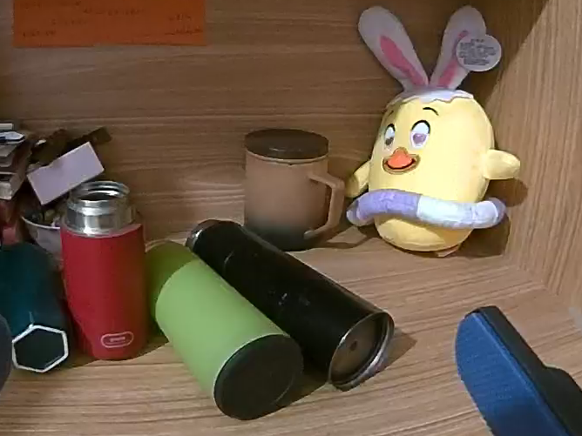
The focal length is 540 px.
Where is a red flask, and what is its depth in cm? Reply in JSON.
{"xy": [102, 281], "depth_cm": 36.1}
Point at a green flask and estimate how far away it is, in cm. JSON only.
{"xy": [222, 333], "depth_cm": 32.8}
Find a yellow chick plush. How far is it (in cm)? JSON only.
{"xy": [436, 172], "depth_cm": 51.3}
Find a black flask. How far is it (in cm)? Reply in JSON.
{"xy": [292, 303], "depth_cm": 37.3}
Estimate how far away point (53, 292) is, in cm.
37.1
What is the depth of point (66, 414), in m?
0.319
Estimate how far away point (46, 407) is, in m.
0.324
